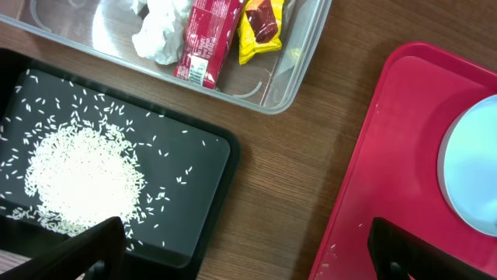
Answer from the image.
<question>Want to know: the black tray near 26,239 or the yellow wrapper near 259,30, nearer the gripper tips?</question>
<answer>the yellow wrapper</answer>
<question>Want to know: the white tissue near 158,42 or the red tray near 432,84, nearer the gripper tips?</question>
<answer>the white tissue</answer>
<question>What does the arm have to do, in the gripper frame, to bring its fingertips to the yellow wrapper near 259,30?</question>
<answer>right by 0.4 inches / up by 2.3 inches / forward by 8.6 inches</answer>
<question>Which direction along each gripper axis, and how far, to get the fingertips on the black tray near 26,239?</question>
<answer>left by 9.6 inches / down by 5.7 inches / forward by 5.0 inches</answer>
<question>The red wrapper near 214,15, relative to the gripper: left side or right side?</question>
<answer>left</answer>
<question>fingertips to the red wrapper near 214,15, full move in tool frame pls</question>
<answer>left by 1.3 inches / up by 2.9 inches / forward by 8.1 inches</answer>
